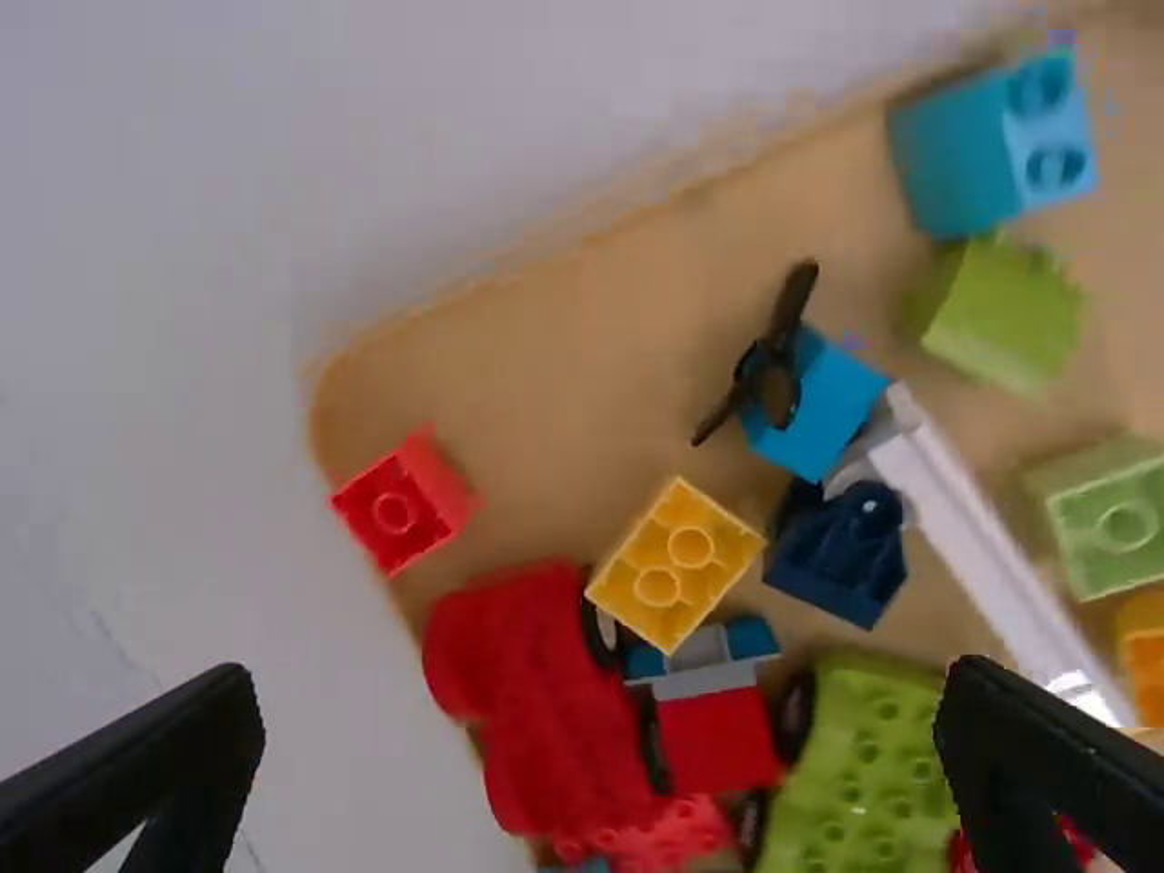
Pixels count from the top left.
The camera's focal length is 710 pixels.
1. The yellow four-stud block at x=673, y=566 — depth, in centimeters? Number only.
21.2
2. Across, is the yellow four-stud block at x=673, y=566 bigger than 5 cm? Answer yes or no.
no
